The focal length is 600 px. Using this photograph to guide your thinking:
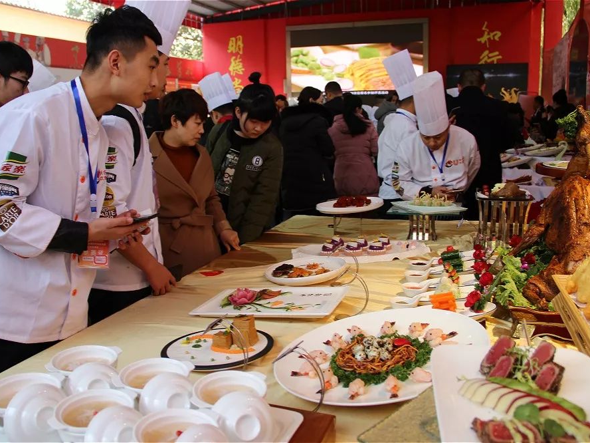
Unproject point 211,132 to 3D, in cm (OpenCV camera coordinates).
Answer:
(-49, -52, 346)

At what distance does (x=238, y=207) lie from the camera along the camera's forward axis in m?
2.98

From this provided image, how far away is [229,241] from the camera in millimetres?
2558

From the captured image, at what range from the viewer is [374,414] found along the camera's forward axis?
1.08m

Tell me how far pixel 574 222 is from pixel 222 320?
0.92 m

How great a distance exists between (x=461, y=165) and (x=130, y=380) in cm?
273

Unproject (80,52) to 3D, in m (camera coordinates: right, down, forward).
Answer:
(-2.90, -2.28, 8.00)

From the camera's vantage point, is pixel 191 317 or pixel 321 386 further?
pixel 191 317

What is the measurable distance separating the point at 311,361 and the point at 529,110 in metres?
9.89

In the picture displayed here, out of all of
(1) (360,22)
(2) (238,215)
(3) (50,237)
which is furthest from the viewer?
(1) (360,22)

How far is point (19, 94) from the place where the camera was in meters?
2.51

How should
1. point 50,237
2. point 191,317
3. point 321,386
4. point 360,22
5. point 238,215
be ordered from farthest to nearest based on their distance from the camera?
point 360,22, point 238,215, point 191,317, point 50,237, point 321,386

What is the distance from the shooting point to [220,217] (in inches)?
103

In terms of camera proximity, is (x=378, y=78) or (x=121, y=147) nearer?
(x=121, y=147)

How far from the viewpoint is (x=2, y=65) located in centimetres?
242

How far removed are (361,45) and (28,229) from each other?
11033 millimetres

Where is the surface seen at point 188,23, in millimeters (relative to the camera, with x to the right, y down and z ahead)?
(-2228, -4128, 12402)

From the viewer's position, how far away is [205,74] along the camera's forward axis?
12559 millimetres

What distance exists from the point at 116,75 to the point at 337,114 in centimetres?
440

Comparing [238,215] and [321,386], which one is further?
[238,215]

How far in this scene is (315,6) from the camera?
12021 mm

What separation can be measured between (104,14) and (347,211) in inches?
53.8

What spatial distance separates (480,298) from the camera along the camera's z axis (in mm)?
1548
